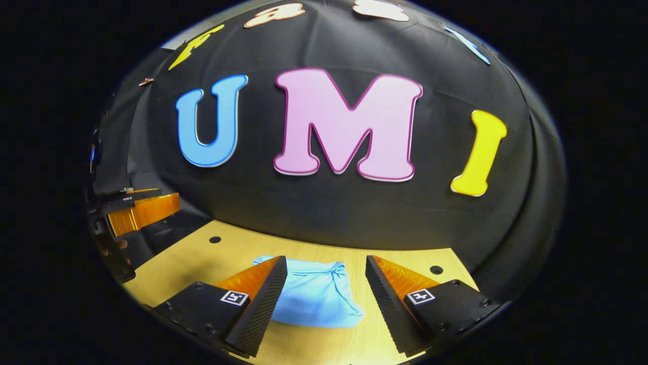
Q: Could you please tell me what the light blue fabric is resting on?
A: The light blue fabric is resting on a light wooden tabletop.
Q: Distance from camera to the shirt located at <316, 296>: does it exceed 57 cm? (yes/no)
A: No
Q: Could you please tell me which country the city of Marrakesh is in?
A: Morocco
Q: How far is pixel <253, 206> to the shirt located at <316, 296>?
A: Just about 38.4 cm.
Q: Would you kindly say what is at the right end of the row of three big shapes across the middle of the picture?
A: It is a yellow letter I.
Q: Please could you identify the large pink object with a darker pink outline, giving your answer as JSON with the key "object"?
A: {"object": "letter M"}
